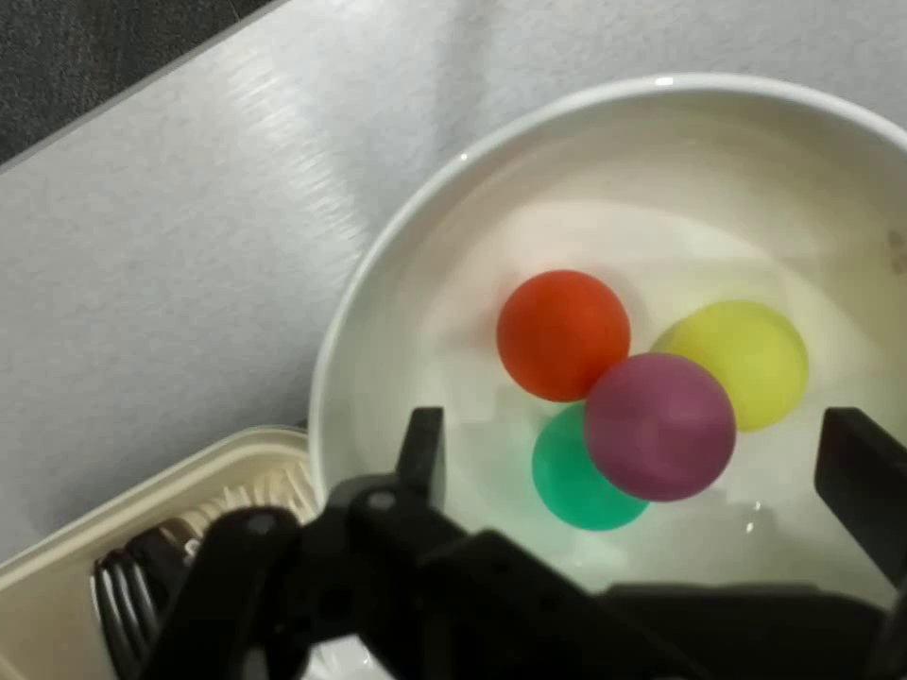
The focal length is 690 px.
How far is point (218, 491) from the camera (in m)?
0.244
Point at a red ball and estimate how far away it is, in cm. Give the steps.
Location: (563, 336)
Edge pixels: (513, 378), (609, 287)
Size in the image = sqrt((609 - 513)^2 + (378 - 287)^2) = 132 px
Physical size ≈ 4.2 cm
Depth = focal length * physical size / size in the image = 690 * 4.2 / 132 = 22.0 cm
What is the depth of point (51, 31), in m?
0.964
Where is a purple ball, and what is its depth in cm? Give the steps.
Location: (662, 431)
Edge pixels: (605, 373), (712, 481)
Size in the image = sqrt((712 - 605)^2 + (481 - 373)^2) = 152 px
Physical size ≈ 4.0 cm
Depth = focal length * physical size / size in the image = 690 * 4.0 / 152 = 18.2 cm
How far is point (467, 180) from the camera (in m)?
0.155
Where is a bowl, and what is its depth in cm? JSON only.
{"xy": [719, 143], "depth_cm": 17.2}
